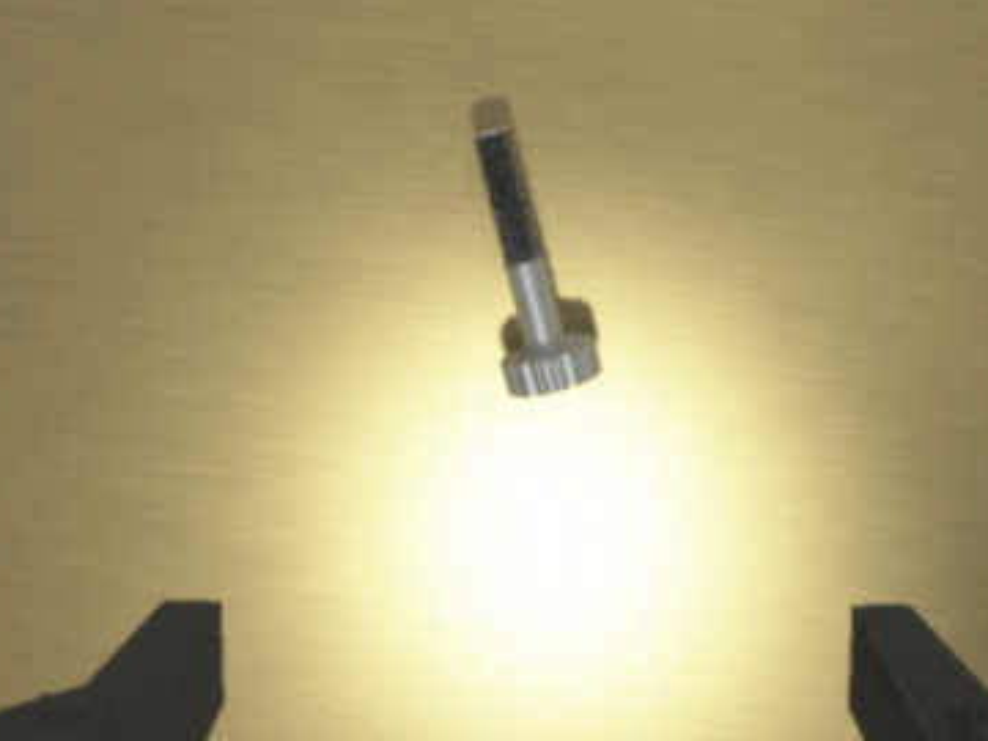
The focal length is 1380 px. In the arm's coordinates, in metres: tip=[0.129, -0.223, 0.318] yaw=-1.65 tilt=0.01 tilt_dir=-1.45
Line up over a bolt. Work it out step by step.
Bolt: pixel (531, 286)
Spot straight below the gripper: (530, 282)
Error right in the picture ≈ 0.000 m
Error up in the picture ≈ -0.002 m
Picture right, in the arm's axes = (cos(yaw), sin(yaw)) = (cos(-1.65), sin(-1.65)) = (-0.079, -0.997)
Picture up, in the arm's axes = (-sin(yaw), cos(yaw)) = (0.997, -0.079)
Move = error right × picture right + error up × picture up = 0.000 × (-0.079, -0.997) + (-0.002) × (0.997, -0.079) = (-0.002, 0.000) m
New position = tip + move = (0.129, -0.223) + (-0.002, 0.000) = (0.127, -0.223) m
Length of the move = √((-0.002)² + 0.000²) = 0.002 m
Already lined up (within 0.02 m)? 0.002 < 0.02, so yes
